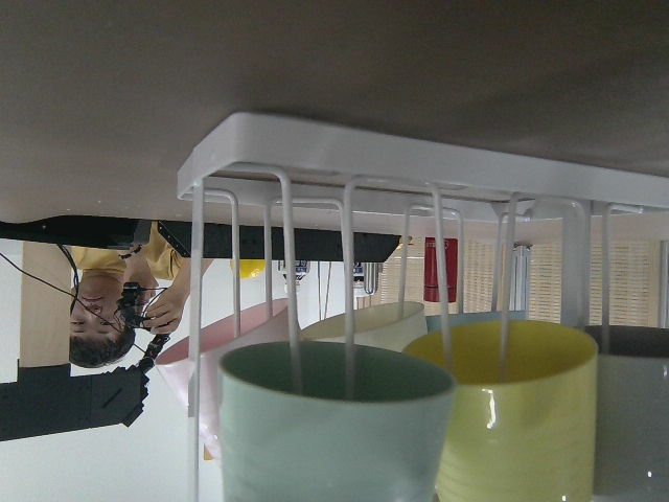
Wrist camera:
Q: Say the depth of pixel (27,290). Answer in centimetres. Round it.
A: Measured from the camera, pixel (27,290) is 101 cm away.
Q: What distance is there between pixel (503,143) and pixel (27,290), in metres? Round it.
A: Pixel (503,143) and pixel (27,290) are 1.10 m apart.
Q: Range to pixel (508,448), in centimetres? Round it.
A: Pixel (508,448) has a depth from the camera of 17 cm.
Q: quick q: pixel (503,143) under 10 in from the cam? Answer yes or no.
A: Yes.
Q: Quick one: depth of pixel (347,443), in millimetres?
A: In camera coordinates, pixel (347,443) has a depth of 124 mm.
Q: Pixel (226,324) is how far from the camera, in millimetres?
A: Pixel (226,324) has a depth from the camera of 283 mm.
